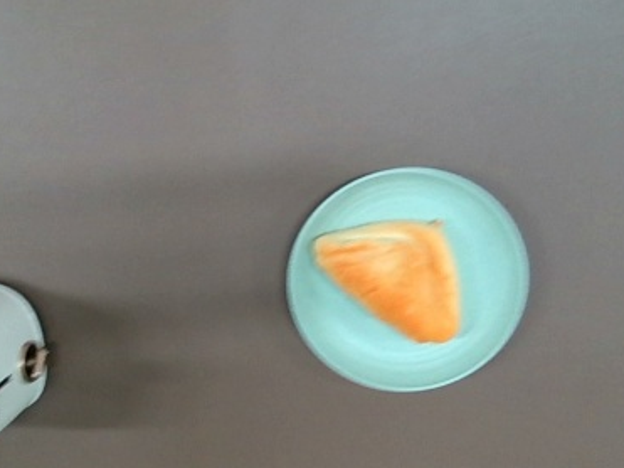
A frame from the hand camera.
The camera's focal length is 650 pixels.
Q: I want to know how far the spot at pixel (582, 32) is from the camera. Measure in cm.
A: 52.5 centimetres
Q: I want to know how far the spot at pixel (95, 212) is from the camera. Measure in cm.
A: 59.1 centimetres
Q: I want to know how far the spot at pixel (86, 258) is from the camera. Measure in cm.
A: 60.1 centimetres
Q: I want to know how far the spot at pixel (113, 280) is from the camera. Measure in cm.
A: 60.4 centimetres
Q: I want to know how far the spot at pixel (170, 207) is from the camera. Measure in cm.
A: 58.3 centimetres
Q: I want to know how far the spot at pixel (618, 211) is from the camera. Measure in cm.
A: 55.2 centimetres
